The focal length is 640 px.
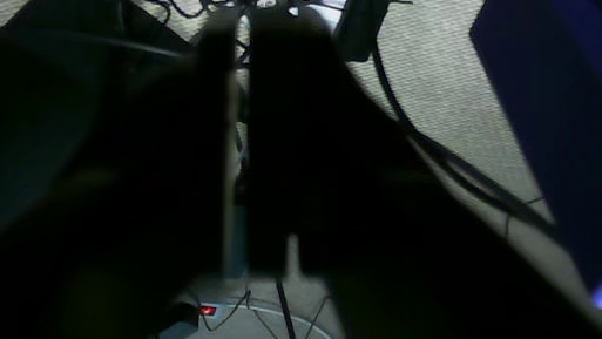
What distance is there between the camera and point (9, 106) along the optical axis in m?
0.930

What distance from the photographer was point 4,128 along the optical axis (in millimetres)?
959

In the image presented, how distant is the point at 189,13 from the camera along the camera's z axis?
834 mm

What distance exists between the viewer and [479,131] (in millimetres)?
1064

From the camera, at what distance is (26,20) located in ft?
2.718

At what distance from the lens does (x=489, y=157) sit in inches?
43.50

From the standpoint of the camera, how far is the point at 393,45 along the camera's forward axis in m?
0.934
